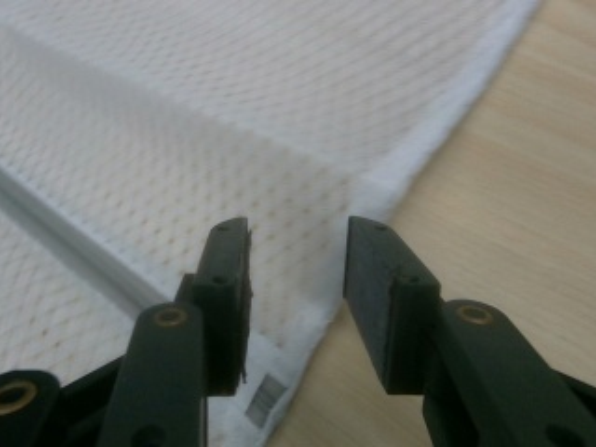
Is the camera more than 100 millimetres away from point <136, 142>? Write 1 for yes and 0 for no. 1
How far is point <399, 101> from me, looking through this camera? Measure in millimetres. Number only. 159
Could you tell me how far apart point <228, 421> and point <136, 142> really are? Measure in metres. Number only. 0.12
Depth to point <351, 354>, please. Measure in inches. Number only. 5
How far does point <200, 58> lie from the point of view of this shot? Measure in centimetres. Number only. 17
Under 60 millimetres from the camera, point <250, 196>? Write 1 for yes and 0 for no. 0
